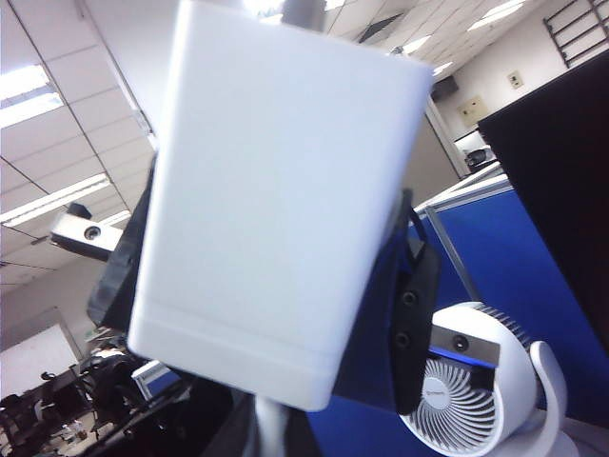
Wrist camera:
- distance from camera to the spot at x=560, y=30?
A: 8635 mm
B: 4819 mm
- B
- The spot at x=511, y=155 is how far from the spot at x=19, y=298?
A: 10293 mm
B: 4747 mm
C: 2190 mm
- B
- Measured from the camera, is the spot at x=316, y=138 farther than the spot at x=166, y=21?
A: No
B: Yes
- A
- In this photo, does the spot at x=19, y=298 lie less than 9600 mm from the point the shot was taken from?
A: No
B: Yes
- B
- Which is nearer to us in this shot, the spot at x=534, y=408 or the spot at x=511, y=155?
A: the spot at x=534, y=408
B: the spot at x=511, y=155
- B
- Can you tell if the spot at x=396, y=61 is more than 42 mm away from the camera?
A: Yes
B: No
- A
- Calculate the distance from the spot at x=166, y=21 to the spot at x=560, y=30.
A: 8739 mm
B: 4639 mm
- B
